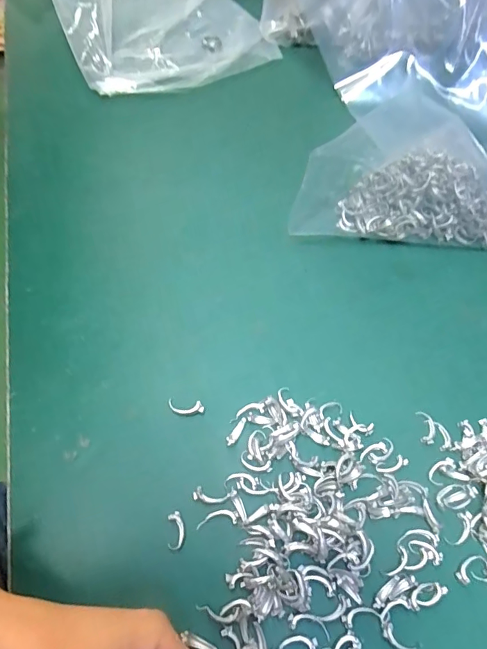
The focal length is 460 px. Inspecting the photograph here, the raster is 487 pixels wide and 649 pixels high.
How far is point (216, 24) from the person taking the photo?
20.84 inches

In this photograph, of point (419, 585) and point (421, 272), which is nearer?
point (419, 585)

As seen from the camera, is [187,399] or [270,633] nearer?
[270,633]

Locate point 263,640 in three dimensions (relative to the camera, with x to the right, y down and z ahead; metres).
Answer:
(0.011, 0.174, 0.239)

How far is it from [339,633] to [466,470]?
0.129 m

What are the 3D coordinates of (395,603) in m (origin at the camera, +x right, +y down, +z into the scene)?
(0.087, 0.160, 0.251)

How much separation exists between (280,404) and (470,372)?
14.5 centimetres

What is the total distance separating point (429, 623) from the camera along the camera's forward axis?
247mm

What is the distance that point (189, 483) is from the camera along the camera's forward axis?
283 mm

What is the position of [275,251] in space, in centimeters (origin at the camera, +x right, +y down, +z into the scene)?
(2.6, -5.8, 37.5)

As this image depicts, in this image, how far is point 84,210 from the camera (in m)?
0.403

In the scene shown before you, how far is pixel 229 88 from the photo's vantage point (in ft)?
1.552

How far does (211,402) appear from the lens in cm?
31.3

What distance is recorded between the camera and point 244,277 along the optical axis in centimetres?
36.3

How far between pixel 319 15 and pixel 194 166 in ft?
0.773

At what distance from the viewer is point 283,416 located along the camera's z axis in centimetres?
30.7

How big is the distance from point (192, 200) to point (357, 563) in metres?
0.304

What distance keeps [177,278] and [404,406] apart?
19.4 centimetres

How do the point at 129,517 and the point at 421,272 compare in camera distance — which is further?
the point at 421,272

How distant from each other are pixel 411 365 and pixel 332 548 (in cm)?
14.3

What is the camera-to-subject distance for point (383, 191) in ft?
1.299

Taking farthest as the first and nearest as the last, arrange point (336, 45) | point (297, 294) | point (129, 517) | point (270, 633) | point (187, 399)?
1. point (336, 45)
2. point (297, 294)
3. point (187, 399)
4. point (129, 517)
5. point (270, 633)

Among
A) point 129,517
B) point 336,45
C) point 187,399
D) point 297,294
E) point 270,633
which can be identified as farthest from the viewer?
point 336,45
